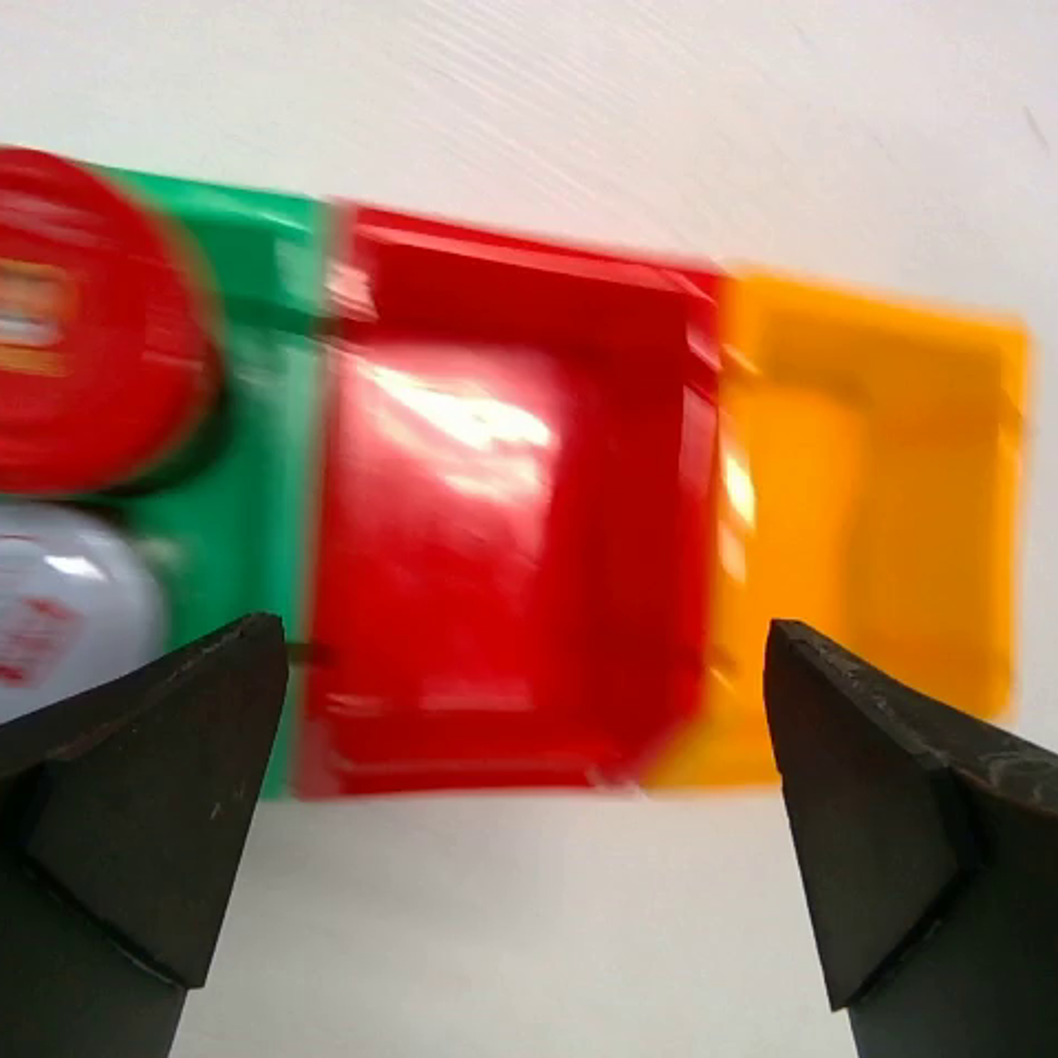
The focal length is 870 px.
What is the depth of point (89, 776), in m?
0.087
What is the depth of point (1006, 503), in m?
0.304
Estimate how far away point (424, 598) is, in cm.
31.9
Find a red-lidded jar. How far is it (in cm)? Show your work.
Location: (42, 362)
Opposite edges: (41, 153), (41, 494)
Size in pixels = 494 - 153 = 341 px
True size ≈ 6.4 cm
Depth = focal length × true size / size in pixels = 870 × 6.4 / 341 = 16.3 cm
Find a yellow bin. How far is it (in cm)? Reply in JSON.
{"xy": [869, 413], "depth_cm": 36.9}
